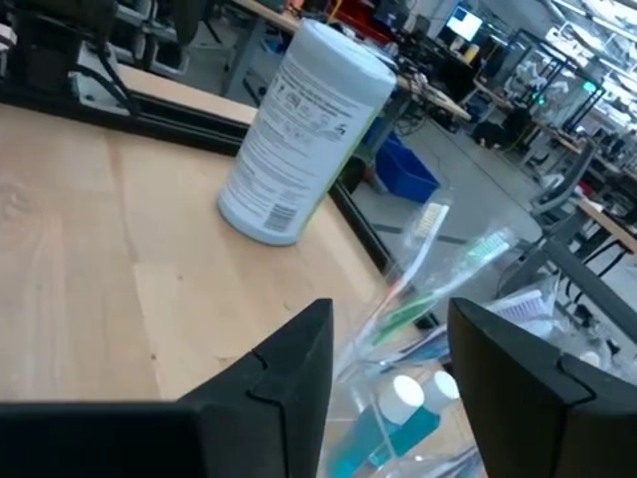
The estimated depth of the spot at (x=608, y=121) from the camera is 16 ft.
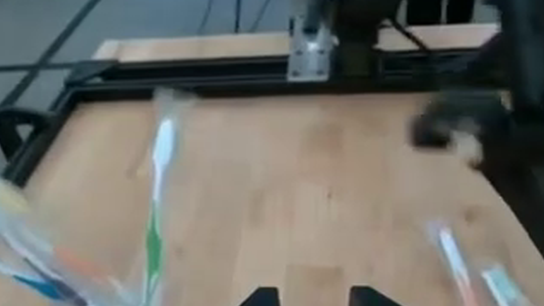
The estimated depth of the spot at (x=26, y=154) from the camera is 2 ft.
